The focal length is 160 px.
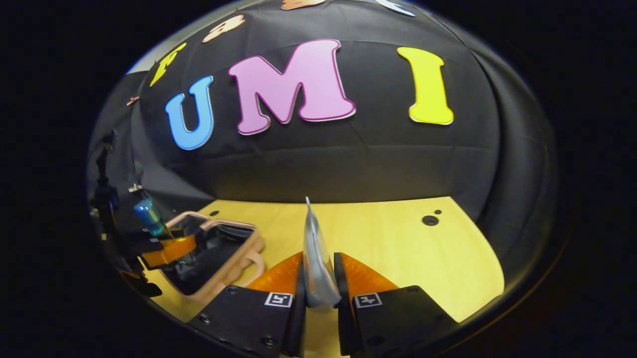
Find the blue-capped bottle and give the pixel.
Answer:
[148,217]

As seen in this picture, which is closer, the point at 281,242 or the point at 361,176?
the point at 281,242

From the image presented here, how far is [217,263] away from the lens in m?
0.302

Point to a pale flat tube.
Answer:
[314, 258]

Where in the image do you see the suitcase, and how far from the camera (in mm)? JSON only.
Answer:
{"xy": [249, 251], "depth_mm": 330}

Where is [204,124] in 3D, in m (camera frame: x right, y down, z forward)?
(-0.416, -0.243, 0.425)

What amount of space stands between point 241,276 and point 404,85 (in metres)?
0.701

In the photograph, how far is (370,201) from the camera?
0.548 meters

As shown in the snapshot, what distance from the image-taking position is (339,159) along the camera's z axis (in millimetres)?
464

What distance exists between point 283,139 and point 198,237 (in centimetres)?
44.7

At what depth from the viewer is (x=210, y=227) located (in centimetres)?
42.0

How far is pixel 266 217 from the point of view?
1.813 feet

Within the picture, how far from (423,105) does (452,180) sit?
321 millimetres

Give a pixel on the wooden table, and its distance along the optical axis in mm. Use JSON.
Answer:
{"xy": [398, 248], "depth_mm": 320}

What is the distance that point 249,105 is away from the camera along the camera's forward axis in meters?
0.386

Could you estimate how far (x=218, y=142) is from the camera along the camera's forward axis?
0.477 meters

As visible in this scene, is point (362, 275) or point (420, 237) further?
point (420, 237)

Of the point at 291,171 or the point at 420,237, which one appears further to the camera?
the point at 291,171

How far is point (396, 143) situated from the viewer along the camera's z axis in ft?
1.322

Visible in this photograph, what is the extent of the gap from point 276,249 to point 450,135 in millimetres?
647

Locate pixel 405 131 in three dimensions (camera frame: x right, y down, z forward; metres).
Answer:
(0.243, -0.167, 0.375)
